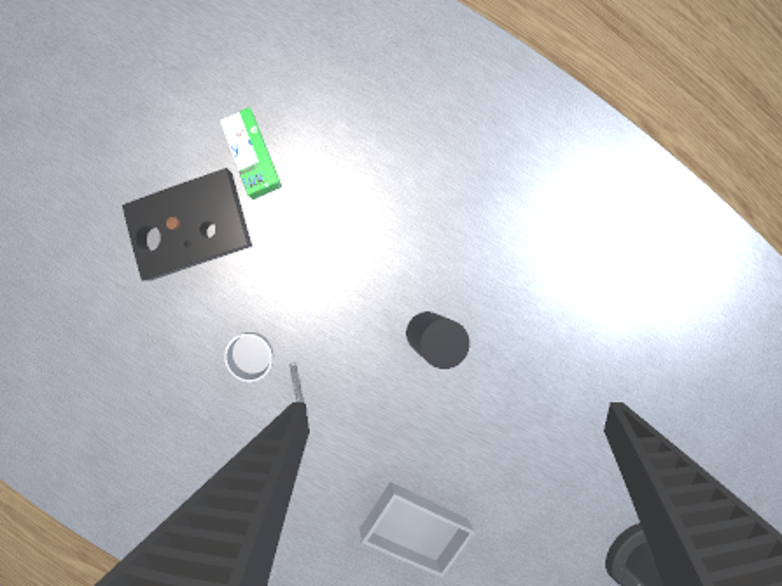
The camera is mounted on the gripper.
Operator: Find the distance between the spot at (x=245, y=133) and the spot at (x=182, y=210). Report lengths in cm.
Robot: 9.1
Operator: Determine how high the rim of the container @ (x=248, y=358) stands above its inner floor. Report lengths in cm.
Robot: 2.3
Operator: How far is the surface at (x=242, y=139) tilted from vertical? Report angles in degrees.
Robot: 90
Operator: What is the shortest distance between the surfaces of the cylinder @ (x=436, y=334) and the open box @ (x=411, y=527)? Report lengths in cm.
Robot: 14.0
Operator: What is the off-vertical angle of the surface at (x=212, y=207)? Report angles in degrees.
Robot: 90
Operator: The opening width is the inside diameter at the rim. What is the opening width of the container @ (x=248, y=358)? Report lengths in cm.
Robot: 4.1
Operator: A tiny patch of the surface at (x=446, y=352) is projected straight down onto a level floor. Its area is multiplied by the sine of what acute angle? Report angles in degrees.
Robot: 90
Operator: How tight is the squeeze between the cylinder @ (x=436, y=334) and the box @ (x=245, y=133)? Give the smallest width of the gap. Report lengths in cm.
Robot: 18.0
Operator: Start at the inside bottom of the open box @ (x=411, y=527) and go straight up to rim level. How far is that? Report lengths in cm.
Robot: 2.7
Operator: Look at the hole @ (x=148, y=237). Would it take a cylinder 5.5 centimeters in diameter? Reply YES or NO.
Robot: NO
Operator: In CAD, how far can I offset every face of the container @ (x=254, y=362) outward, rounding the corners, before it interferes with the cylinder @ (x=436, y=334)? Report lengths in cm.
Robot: 12.9
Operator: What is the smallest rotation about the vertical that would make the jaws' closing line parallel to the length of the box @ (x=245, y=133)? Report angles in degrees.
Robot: 66
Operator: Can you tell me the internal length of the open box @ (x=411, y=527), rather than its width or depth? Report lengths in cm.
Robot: 9.1
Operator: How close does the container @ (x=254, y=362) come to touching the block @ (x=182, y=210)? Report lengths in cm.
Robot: 7.5
